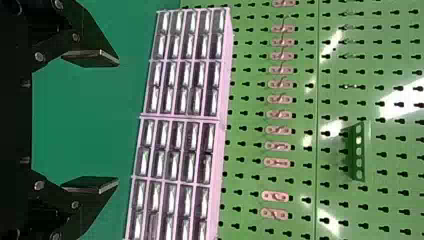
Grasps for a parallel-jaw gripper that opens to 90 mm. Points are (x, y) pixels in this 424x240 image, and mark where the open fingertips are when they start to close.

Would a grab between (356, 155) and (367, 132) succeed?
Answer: No

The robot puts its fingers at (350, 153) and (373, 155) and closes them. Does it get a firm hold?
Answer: Yes

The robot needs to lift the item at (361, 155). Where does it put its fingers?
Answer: [[349, 136], [374, 151]]

